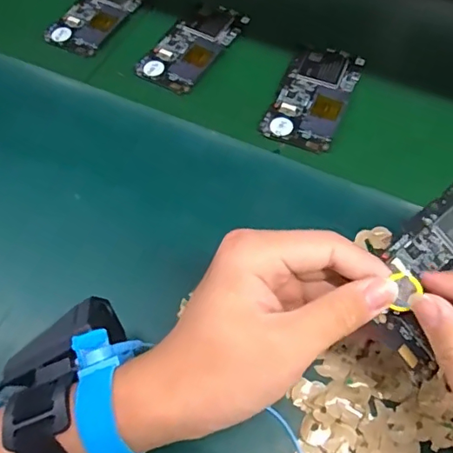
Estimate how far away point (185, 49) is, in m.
0.503
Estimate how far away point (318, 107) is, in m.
0.463
